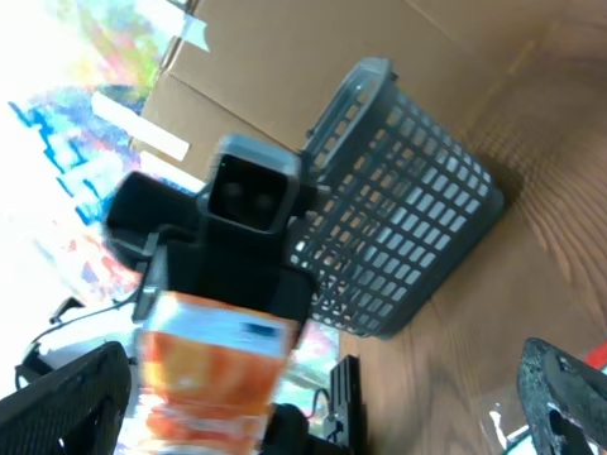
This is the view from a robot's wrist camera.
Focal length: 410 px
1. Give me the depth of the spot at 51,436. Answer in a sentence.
The camera sees the spot at 51,436 at a depth of 7.2 centimeters.
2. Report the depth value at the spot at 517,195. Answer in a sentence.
Looking through the camera, the spot at 517,195 is about 60.9 centimeters away.
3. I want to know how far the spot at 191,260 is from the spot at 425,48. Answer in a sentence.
Measured in 3D, the distance from the spot at 191,260 to the spot at 425,48 is 76.6 centimeters.
